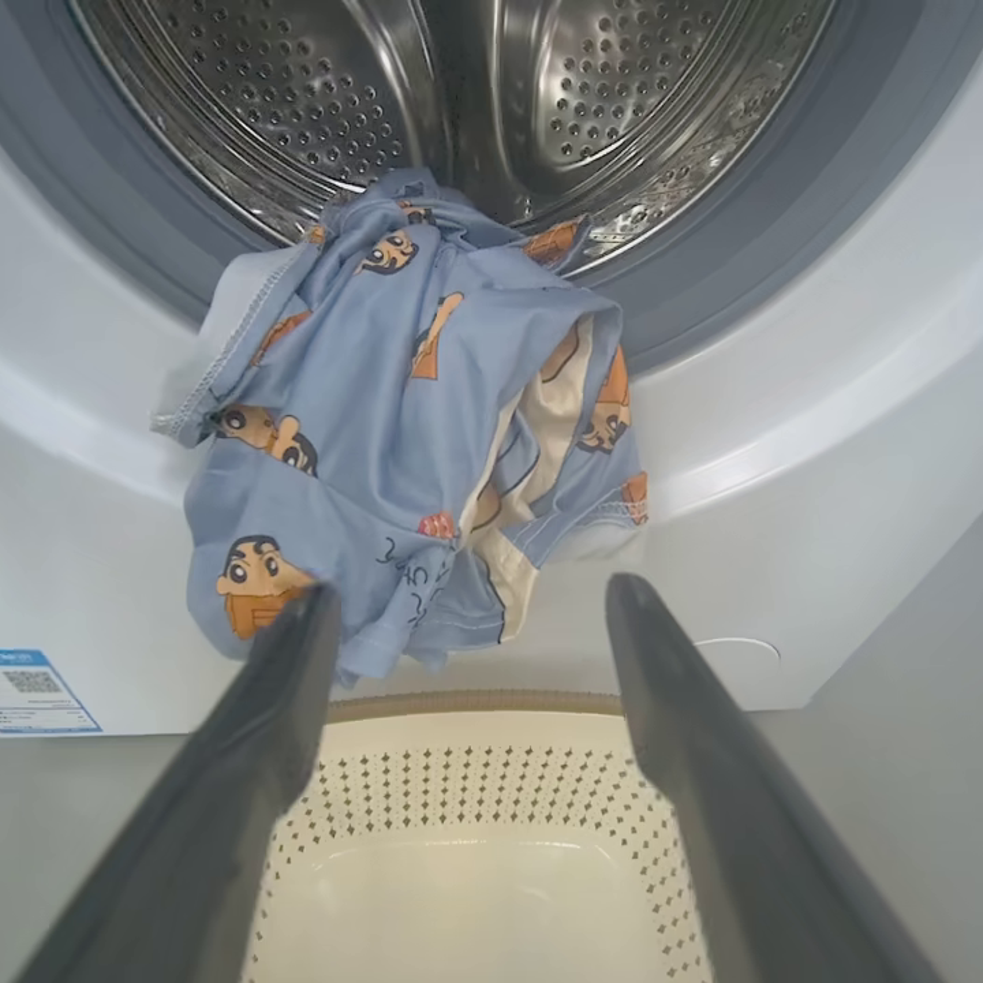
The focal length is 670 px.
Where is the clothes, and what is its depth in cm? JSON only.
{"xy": [473, 591], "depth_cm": 23.4}
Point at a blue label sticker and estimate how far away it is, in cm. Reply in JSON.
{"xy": [11, 690], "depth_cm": 36.2}
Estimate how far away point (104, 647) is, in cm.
34.1
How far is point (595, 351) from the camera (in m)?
0.241
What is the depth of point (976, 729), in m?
0.507
